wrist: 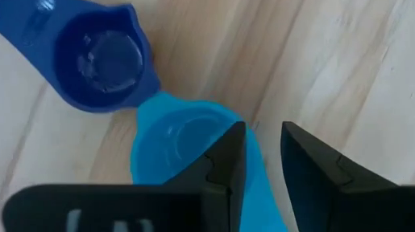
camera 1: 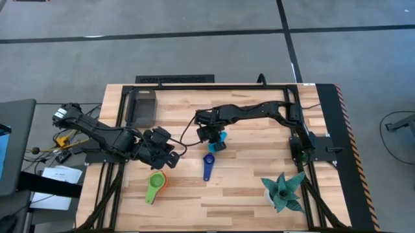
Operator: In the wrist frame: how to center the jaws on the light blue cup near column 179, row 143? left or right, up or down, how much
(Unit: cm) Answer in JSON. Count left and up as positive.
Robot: {"left_cm": 4.2, "up_cm": -1.7}
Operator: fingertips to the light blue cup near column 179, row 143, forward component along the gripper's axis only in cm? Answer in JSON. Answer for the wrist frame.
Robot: {"result_cm": 2.1}
